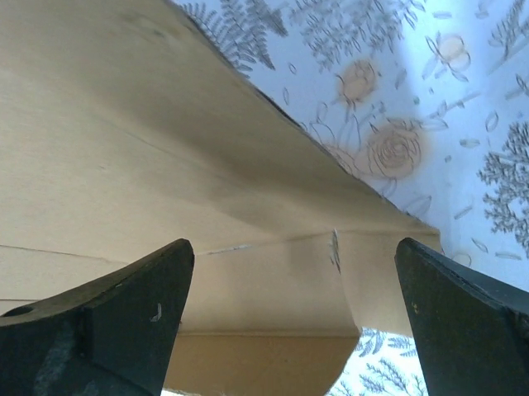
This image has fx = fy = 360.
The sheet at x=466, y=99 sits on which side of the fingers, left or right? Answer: Right.
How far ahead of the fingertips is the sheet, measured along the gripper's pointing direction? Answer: ~5.3 cm.
